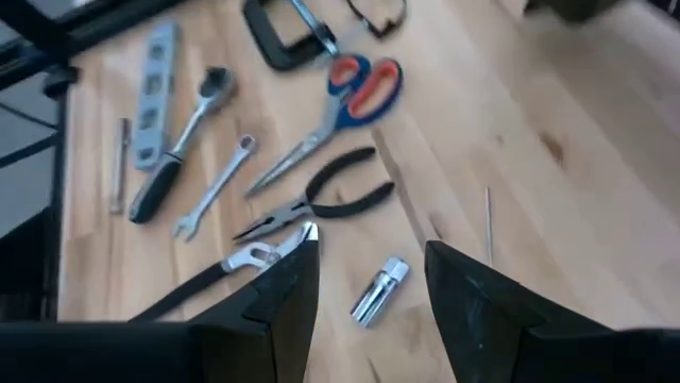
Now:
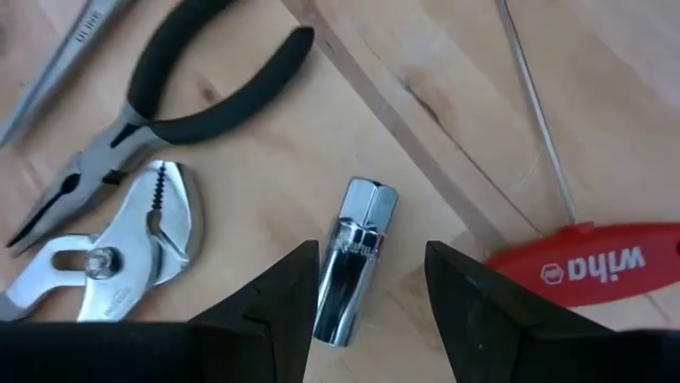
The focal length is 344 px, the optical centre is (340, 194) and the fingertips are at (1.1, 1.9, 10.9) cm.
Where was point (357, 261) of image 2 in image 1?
[384, 290]
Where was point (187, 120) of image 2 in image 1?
[326, 207]
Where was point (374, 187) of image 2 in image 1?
[400, 262]
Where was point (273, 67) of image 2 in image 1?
[372, 196]
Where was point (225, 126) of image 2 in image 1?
[342, 214]
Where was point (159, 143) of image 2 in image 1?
[312, 214]
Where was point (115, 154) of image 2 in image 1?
[292, 213]
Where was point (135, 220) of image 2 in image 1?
[292, 245]
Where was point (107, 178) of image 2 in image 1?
[285, 222]
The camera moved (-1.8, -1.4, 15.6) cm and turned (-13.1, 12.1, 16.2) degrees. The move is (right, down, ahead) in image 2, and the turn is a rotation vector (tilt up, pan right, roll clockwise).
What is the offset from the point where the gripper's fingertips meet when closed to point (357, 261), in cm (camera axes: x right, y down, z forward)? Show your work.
Same point in image 1: (384, 290)
Lens distortion: small
Without the rotation = (384, 290) rotated by (13.1, -12.1, -16.2) degrees = (325, 204)
Shift in y = 204 - 261 = -57 px
Pixels from centre = 204 - 194 = 10 px
Depth = (focal length · move down - pixels from centre · move ahead) / shift = (344 · (-1.4) - 10 · 15.6) / (-57) = (-481.6 - 156) / (-57) = -637.6 / (-57) = 11.2 cm
Right of the camera = (x - centre x) · depth / focal length = (357 - 340) · 11.2 / 344 = 0.6 cm
Down from the camera = (y - centre y) · depth / focal length = (261 - 194) · 11.2 / 344 = 2.2 cm
From the fingertips = (right, down, depth) - fingertips = (0.6, 2.2, 11.2) - (1.1, 1.9, 10.9) = (-0.5, 0.3, 0.3) cm
If I closed now, would that point be between the fingertips? yes
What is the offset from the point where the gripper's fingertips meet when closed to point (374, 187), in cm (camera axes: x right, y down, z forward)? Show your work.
Same point in image 1: (400, 262)
Lens distortion: small
Without the rotation = (400, 262) rotated by (13.1, -12.1, -16.2) degrees = (332, 174)
Shift in x = 332 - 374 = -42 px
Pixels from centre = 332 - 340 = -8 px
Depth = (focal length · move right - pixels from centre · move ahead) / shift = (344 · (-1.8) - (-8) · 15.6) / (-42) = (-619.2 - (-124.8)) / (-42) = -494.4 / (-42) = 11.8 cm
Right of the camera = (x - centre x) · depth / focal length = (374 - 340) · 11.8 / 344 = 1.2 cm
Down from the camera = (y - centre y) · depth / focal length = (187 - 194) · 11.8 / 344 = -0.2 cm
From the fingertips = (right, down, depth) - fingertips = (1.2, -0.2, 11.8) - (1.1, 1.9, 10.9) = (0.1, -2.1, 0.9) cm
If I closed now, would that point be between the fingertips? no
